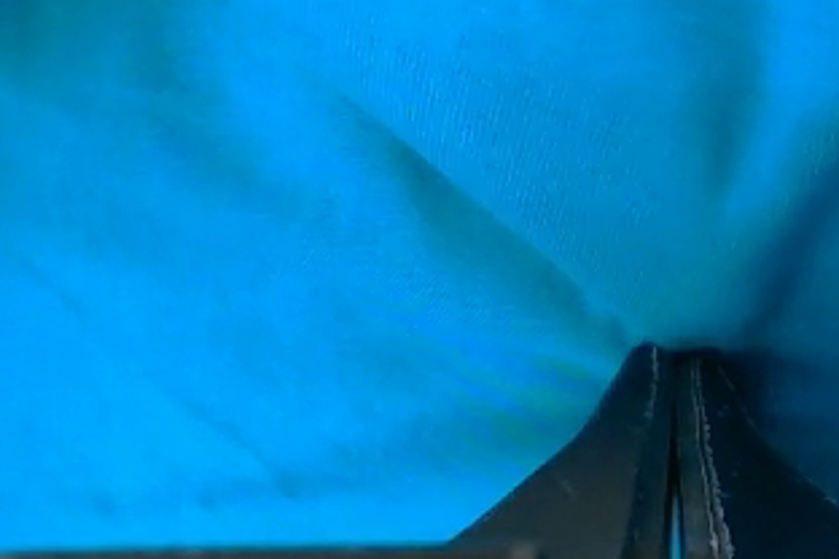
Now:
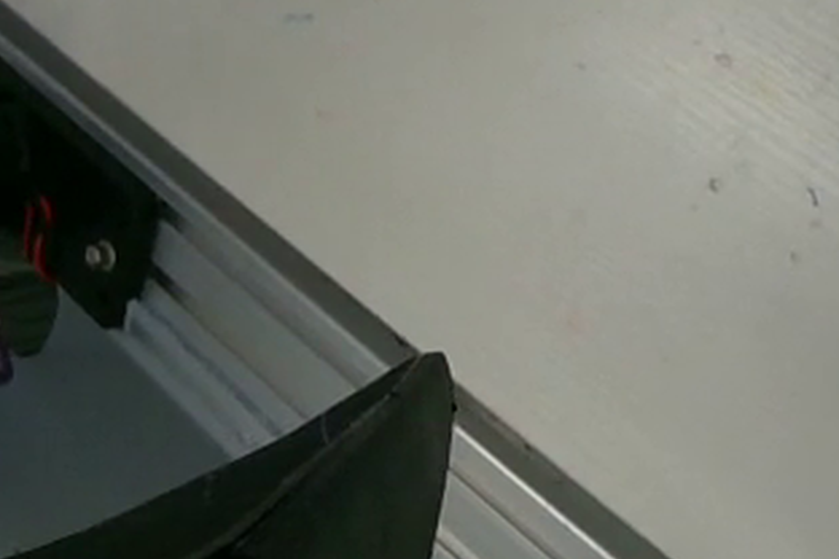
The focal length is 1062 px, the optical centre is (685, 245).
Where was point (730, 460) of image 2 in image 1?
out of view
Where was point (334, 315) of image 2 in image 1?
out of view
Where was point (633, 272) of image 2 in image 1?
out of view
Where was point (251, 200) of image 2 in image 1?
out of view
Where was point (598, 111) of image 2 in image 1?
out of view
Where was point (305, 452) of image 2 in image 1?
on the gripper
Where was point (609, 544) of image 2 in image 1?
out of view
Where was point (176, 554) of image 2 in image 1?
on the gripper
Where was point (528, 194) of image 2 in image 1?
out of view
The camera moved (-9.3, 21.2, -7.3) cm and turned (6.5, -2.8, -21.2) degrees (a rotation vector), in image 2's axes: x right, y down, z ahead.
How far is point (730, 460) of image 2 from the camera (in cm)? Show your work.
In image 1: out of view, so can't triangulate
Depth ~ 31.8 cm
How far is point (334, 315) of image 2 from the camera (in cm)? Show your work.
In image 1: out of view, so can't triangulate
Depth ~ 39.8 cm
